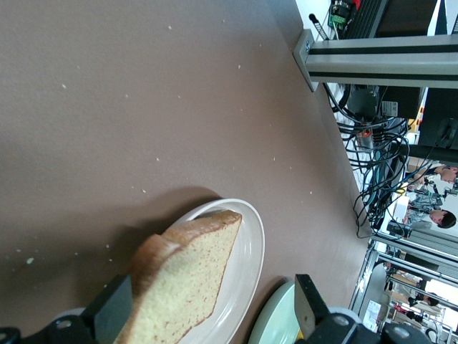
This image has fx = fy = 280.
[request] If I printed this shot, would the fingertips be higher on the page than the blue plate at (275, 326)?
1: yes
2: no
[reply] 1
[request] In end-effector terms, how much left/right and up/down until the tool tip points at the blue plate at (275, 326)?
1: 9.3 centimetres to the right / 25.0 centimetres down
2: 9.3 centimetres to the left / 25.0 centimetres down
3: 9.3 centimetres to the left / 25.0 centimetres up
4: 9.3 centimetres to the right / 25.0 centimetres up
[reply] 1
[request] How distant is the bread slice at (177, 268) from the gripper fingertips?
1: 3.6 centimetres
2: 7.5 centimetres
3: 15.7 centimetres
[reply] 1
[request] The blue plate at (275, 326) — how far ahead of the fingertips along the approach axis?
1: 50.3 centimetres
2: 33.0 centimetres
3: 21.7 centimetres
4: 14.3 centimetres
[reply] 2
